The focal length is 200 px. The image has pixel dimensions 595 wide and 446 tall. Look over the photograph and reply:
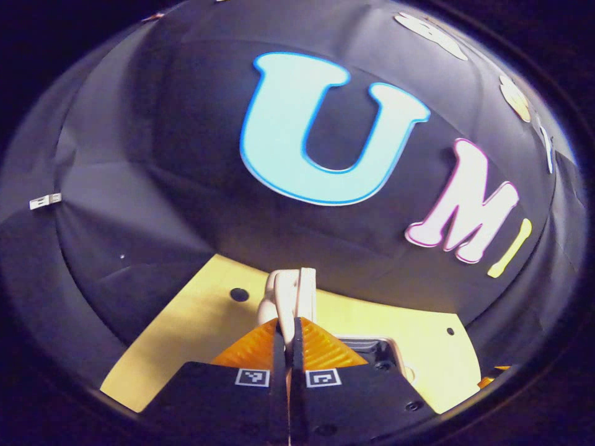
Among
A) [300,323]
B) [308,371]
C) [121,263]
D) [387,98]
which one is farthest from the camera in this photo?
[121,263]

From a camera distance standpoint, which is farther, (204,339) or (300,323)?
(204,339)

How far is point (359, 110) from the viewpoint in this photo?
0.296 m

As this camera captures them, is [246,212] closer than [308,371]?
No

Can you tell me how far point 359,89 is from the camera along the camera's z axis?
272 mm

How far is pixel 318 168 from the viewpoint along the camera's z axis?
356 mm

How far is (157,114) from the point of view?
302 millimetres

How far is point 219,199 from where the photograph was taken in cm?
44.3

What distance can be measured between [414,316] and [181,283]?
2.909 ft

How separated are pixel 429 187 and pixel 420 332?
61.3 cm

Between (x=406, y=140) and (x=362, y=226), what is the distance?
0.237 m

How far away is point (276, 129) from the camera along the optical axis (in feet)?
1.050

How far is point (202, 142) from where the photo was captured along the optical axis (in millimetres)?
351

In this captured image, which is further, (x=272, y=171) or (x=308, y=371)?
(x=272, y=171)

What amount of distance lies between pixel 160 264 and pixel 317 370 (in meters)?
0.614

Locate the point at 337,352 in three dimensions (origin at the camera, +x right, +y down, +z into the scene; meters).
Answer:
(0.023, 0.079, 0.085)

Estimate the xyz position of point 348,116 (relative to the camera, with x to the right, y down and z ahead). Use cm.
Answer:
(9.3, -21.8, 30.3)

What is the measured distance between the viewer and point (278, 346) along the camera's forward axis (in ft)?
0.308

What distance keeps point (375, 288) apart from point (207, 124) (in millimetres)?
677

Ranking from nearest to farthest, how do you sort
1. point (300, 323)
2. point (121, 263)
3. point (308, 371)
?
point (308, 371) → point (300, 323) → point (121, 263)

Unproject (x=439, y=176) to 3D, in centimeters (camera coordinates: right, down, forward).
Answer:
(32.1, -11.9, 35.2)

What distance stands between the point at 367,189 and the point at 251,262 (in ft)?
1.356

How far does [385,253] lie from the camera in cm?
47.9
